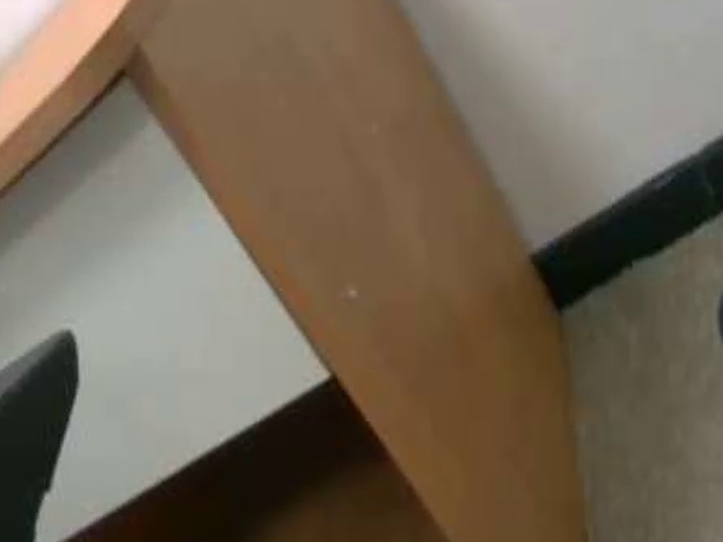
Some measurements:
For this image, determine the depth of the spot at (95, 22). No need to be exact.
36 centimetres
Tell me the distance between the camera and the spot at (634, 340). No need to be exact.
70 centimetres
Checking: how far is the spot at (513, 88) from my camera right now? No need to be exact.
68 centimetres
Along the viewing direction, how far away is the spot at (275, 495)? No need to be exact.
75 centimetres
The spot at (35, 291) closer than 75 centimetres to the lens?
yes
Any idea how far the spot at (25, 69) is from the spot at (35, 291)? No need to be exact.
17 centimetres
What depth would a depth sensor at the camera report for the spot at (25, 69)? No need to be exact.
51 centimetres
